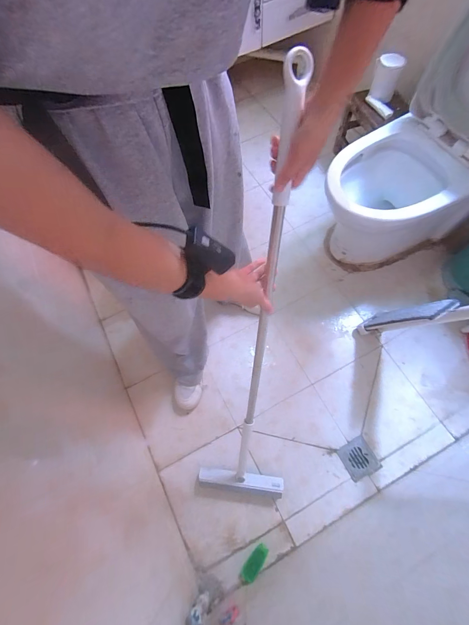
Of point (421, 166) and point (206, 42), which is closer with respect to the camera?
point (206, 42)

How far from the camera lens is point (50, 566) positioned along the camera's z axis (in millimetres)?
415

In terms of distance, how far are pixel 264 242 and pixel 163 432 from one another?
88.2 centimetres

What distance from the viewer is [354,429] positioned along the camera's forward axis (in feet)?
3.218

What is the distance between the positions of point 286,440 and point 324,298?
21.55 inches

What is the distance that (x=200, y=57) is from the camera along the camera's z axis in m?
0.260

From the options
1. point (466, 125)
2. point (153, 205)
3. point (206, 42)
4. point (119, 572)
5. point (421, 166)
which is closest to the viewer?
point (206, 42)

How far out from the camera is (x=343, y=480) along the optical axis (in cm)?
92.9

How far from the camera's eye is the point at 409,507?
72.3 centimetres

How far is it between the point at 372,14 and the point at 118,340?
3.656 feet

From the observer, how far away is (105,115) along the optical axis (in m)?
0.317

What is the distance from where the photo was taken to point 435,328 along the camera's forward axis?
1.051m

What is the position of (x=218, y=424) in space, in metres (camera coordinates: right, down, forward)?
(-0.053, 0.380, 1.008)

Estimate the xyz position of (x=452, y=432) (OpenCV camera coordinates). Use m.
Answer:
(0.684, 0.375, 0.929)

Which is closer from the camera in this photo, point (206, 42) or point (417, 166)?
point (206, 42)

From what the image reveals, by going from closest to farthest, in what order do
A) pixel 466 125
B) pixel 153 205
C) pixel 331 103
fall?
pixel 331 103, pixel 153 205, pixel 466 125

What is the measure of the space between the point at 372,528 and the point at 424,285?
911 mm

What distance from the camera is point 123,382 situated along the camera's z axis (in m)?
1.071

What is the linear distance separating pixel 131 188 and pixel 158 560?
805mm

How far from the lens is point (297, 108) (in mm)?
394

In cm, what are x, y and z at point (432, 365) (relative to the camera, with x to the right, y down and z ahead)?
(68.4, 18.2, 102.3)

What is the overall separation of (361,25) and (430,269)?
114.2 centimetres

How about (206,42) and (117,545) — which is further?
(117,545)
